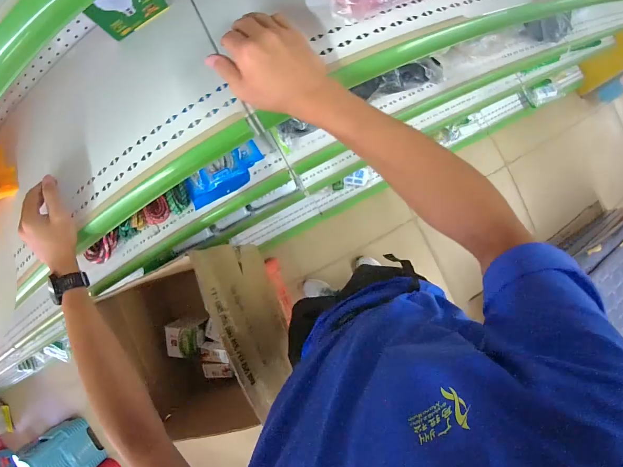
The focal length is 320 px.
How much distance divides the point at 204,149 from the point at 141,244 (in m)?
0.476

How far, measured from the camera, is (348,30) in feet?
1.111

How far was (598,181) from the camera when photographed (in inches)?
75.85

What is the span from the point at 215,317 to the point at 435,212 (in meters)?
0.519

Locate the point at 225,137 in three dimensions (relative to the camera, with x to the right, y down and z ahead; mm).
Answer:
(-101, -111, 357)

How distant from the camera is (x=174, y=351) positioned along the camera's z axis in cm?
98.8

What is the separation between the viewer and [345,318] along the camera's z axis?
54.5 cm

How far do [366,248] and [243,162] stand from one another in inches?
47.16

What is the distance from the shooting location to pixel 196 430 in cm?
99.1

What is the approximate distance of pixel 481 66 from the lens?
67.4 cm

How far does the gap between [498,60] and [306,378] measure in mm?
880

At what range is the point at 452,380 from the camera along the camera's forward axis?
0.703ft

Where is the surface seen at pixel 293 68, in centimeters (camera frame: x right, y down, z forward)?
(-1.8, -15.7, 27.8)

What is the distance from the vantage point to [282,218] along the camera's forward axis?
147.7 centimetres

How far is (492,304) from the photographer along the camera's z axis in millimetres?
257

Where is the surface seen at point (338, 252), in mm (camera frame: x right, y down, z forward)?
(140, 98, 1661)
